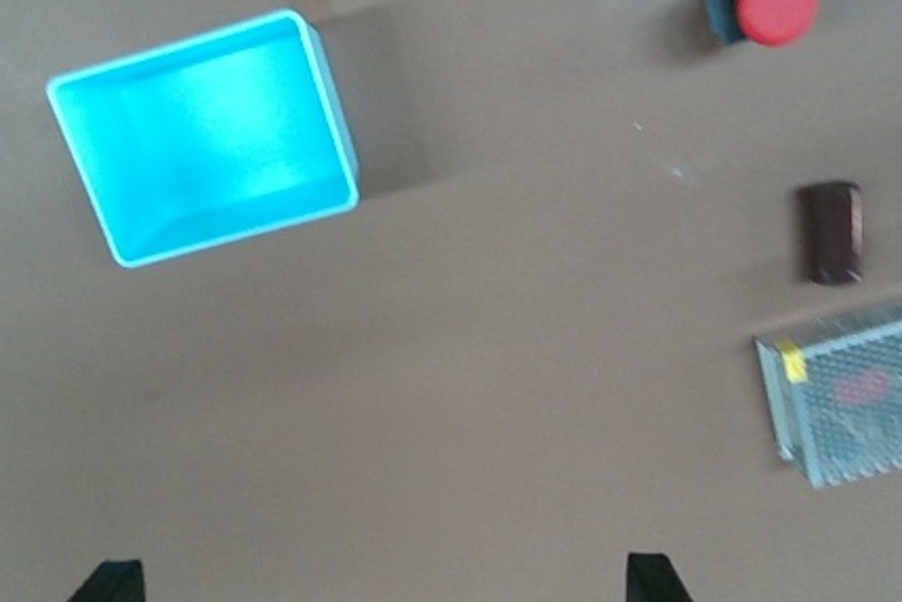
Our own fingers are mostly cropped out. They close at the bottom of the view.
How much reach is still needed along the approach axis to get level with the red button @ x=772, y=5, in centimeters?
25.9 cm
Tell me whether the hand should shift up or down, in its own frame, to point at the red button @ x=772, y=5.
up
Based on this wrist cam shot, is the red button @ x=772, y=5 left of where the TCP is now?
no
